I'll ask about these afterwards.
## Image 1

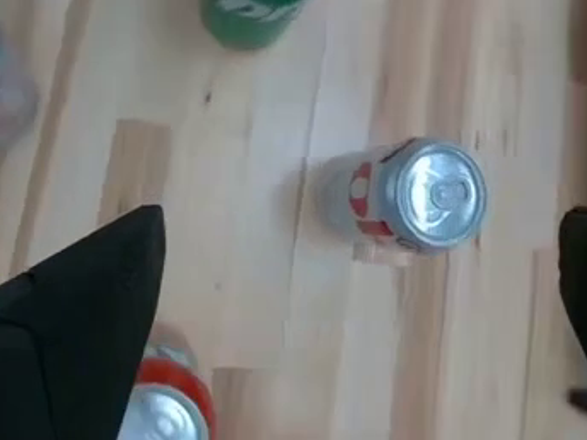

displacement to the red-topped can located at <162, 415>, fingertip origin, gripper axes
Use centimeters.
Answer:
7.6 centimetres to the left / 13.8 centimetres down / 8.3 centimetres forward
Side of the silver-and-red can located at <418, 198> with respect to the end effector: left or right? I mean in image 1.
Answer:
right
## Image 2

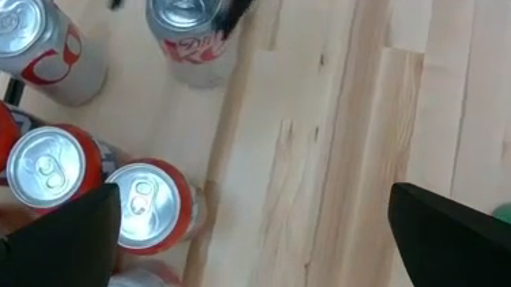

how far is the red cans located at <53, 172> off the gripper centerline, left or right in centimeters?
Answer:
11.9 centimetres to the left
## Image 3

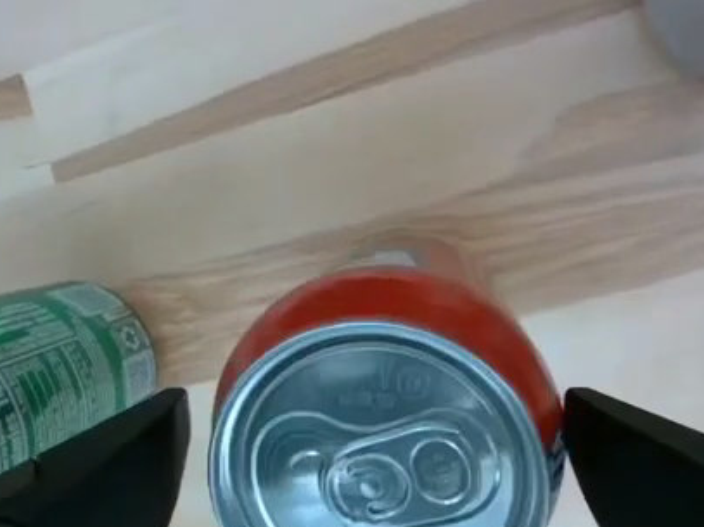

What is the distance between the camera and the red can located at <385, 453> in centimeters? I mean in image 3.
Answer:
8.7 centimetres
